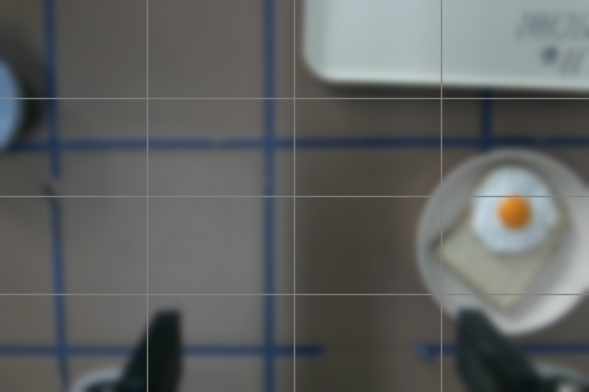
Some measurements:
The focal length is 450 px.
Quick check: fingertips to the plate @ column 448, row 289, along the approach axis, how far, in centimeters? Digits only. 33.1
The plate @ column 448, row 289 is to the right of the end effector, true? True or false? True.
